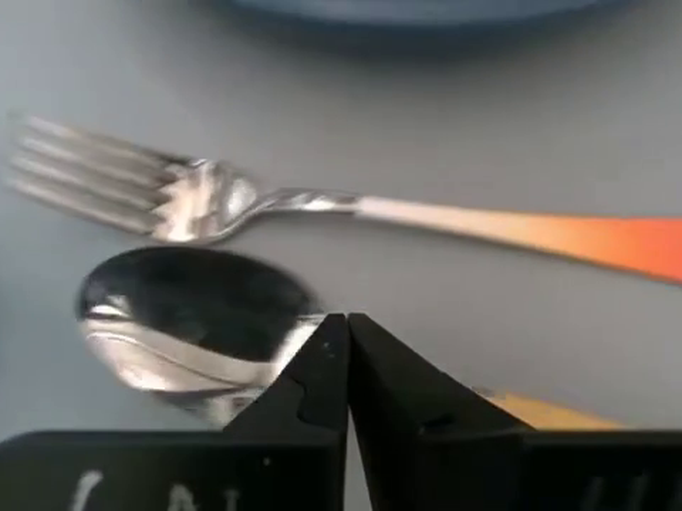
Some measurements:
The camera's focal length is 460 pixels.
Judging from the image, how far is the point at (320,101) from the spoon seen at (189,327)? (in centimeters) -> 7.5 centimeters
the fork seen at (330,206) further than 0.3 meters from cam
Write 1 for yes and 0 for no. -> 0
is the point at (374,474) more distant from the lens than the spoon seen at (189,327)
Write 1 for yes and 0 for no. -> 0
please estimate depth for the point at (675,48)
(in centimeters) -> 14.0 centimeters
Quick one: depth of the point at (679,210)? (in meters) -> 0.125 meters
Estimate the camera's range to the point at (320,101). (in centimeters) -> 13.7 centimeters
